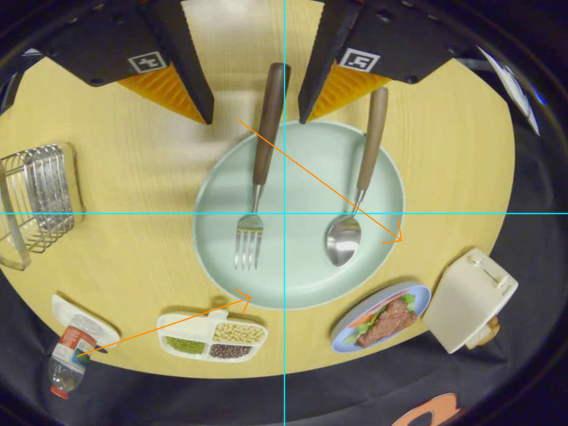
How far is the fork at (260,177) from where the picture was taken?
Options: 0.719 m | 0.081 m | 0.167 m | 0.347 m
0.167 m
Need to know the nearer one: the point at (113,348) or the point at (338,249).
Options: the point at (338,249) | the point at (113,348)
the point at (338,249)
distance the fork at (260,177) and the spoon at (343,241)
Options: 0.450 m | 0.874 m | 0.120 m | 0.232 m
0.120 m
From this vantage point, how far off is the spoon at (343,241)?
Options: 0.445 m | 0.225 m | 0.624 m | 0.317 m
0.225 m
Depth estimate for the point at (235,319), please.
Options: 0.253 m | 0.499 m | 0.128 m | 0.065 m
0.253 m
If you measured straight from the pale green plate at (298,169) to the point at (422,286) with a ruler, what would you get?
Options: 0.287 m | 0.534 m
0.287 m
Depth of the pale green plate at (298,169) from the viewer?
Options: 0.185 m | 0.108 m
0.185 m
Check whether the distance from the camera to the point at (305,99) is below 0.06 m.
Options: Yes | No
No
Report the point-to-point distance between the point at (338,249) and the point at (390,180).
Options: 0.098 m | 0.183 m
0.098 m
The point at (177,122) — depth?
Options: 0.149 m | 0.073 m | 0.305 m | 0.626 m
0.149 m
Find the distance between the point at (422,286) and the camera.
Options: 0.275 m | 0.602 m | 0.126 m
0.275 m
